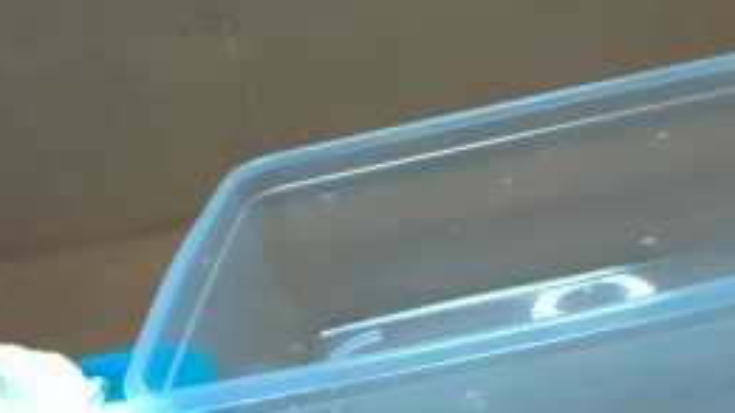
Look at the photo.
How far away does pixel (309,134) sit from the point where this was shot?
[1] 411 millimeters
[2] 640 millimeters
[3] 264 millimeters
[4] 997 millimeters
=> 2
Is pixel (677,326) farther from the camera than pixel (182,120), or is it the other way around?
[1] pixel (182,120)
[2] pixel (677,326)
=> 1
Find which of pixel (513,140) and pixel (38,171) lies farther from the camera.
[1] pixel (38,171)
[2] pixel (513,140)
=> 1
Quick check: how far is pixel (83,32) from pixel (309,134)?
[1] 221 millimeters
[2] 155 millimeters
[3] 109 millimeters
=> 2
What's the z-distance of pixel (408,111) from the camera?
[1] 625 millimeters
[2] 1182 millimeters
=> 1
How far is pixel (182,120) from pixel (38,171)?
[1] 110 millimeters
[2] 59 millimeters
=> 1
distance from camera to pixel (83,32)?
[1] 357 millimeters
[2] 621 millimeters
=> 2
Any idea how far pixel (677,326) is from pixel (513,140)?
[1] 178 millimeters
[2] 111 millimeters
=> 1
